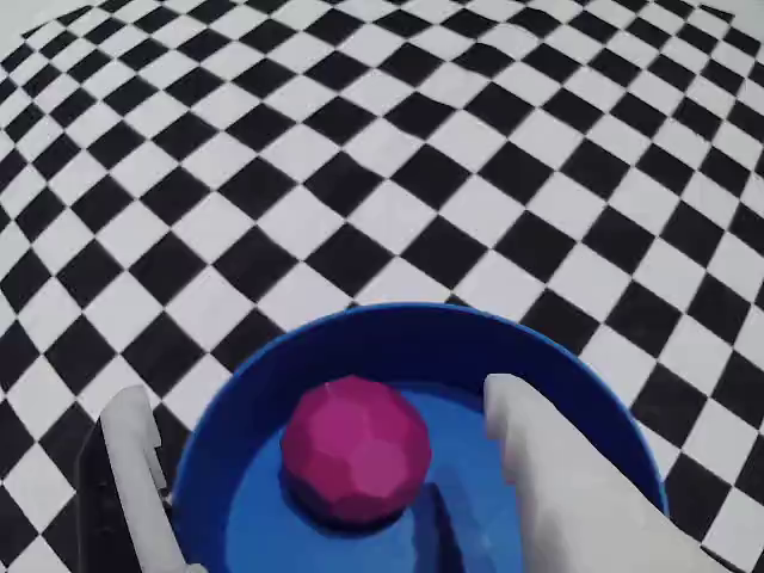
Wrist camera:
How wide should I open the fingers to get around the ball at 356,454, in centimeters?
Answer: 3.4 cm.
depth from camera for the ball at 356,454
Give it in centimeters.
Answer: 13.8 cm.
